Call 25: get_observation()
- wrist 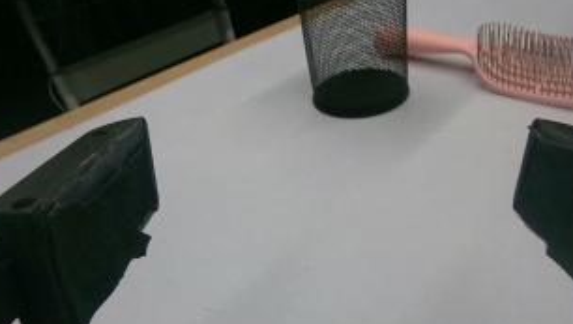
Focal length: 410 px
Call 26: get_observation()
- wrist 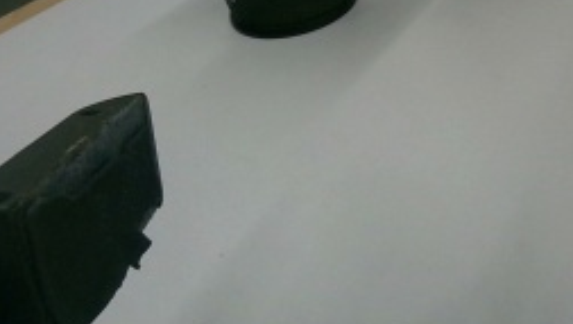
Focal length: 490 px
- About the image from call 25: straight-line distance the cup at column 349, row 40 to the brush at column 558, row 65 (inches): 6.4
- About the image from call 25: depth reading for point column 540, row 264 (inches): 7.3
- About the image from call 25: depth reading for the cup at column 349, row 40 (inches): 11.7
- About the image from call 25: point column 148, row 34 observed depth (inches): 71.2
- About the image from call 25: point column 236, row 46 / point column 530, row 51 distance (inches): 15.6
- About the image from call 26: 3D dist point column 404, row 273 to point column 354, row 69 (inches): 4.9
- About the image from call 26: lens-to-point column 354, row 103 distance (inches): 9.1
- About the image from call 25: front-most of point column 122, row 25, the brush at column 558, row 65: brush at column 558, row 65
